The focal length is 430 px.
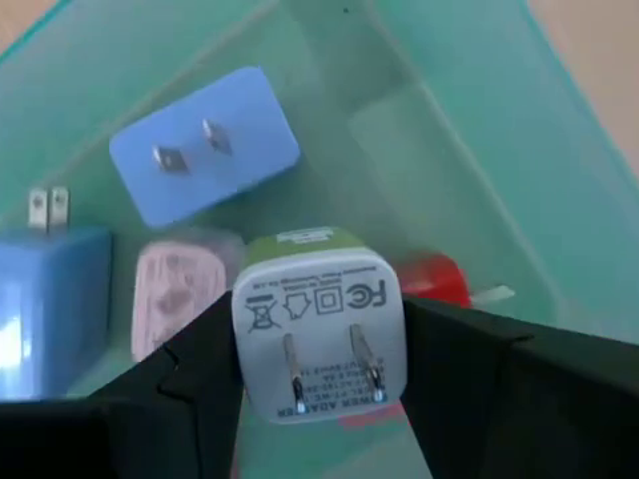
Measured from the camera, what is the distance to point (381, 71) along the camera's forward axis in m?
0.162

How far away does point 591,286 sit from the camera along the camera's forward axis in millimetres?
177

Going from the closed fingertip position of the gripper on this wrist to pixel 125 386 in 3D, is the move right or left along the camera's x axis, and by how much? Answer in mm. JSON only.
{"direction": "left", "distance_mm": 27}

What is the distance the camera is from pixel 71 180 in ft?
0.545

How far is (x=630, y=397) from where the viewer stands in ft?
0.132

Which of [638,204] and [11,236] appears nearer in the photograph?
[11,236]

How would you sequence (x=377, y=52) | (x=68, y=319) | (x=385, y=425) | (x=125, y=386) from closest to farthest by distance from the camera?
(x=125, y=386) < (x=68, y=319) < (x=377, y=52) < (x=385, y=425)

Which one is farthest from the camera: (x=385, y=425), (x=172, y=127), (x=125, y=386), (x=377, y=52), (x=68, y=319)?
(x=385, y=425)

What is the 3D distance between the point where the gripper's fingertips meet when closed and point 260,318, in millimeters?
31

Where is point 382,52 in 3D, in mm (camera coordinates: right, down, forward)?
(23, -69, 161)

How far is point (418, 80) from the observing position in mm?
163

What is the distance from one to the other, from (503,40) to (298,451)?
0.181m

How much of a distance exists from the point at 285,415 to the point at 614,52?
170 mm

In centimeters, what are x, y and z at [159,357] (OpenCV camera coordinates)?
(-2.6, 1.9, 6.7)

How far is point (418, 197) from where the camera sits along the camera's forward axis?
170mm

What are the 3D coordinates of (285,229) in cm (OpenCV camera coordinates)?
(-1.4, -0.4, 17.1)

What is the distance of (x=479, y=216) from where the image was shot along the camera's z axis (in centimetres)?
17.2

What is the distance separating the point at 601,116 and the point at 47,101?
0.690 feet

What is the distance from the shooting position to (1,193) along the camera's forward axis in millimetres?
166

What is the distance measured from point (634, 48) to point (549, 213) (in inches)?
2.49

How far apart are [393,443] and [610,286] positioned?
10.6cm

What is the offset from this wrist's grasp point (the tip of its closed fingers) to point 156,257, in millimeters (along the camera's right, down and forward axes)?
(-48, -13, 13)

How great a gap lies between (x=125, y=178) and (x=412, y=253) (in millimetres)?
110

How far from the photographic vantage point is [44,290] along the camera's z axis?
0.126 metres

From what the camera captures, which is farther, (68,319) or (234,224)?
(234,224)

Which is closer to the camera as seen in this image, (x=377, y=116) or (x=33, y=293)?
(x=33, y=293)

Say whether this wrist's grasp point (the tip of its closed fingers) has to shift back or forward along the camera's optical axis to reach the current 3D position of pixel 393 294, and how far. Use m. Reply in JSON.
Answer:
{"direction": "back", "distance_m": 0.025}
